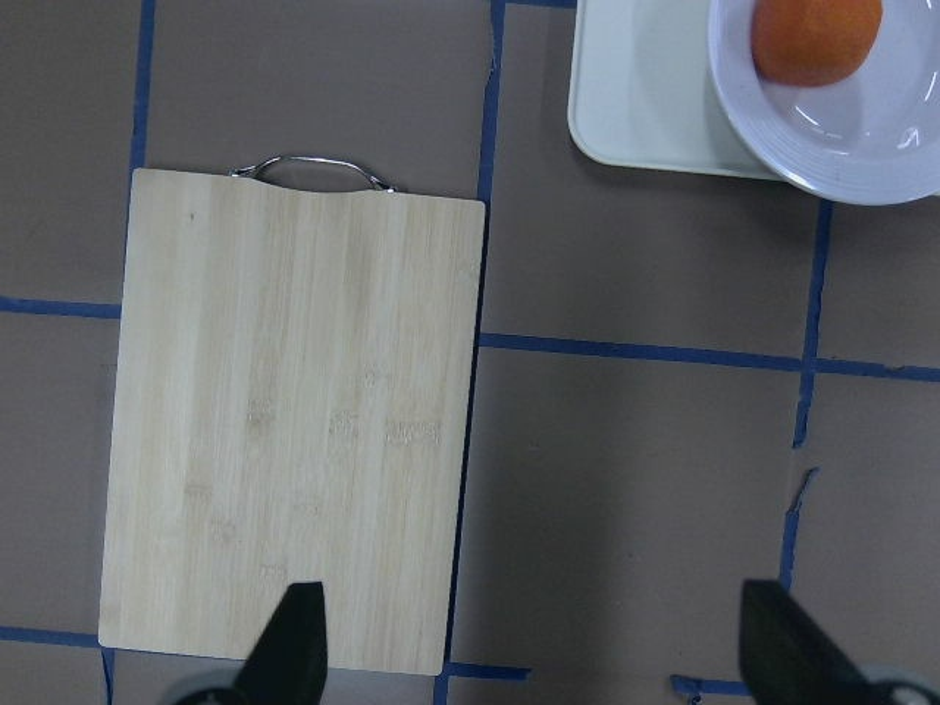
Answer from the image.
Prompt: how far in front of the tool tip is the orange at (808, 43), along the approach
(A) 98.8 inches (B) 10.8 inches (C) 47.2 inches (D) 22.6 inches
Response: B

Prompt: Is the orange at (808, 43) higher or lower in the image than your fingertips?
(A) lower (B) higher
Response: B

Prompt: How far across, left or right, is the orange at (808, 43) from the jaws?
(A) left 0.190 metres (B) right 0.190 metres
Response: B

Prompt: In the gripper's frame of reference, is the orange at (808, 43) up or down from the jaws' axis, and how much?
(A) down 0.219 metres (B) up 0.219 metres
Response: B

